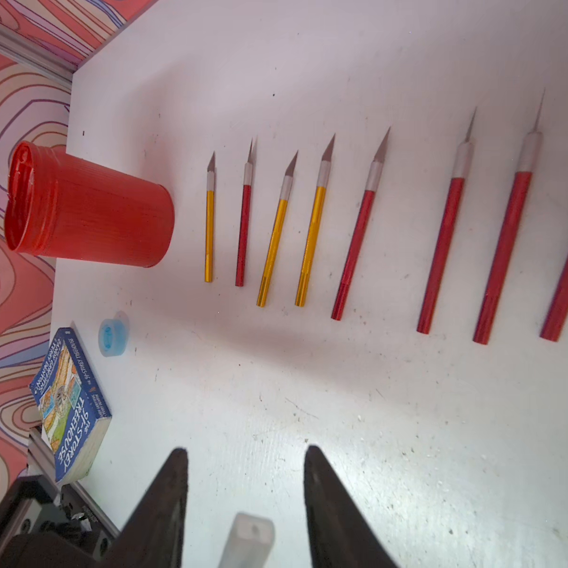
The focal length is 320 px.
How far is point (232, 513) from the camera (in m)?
0.313
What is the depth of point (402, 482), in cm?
21.8
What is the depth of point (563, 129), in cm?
17.6
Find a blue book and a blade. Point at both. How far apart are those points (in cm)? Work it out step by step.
Blue book: at (65, 389), depth ≈ 52.2 cm
Blade: at (381, 150), depth ≈ 23.8 cm
Difference across the image ≈ 47.3 cm
Depth difference = 52.2 - 23.8 = 28.4 cm
Straight-line distance = √(difference across the image² + depth difference²) = √(47.3² + 28.4²) = 55.2 cm
